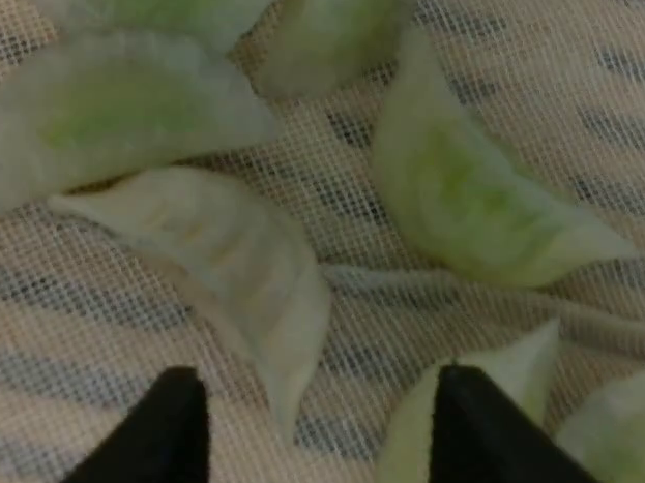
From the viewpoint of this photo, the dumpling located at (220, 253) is 16.2 centimetres away.
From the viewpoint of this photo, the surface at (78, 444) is 16.5 centimetres away.
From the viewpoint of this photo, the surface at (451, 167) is 16.7 centimetres away.
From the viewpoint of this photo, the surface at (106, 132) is 16.0 centimetres away.
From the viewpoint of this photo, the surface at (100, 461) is 9.0 centimetres away.
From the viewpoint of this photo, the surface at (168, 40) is 16.1 centimetres away.
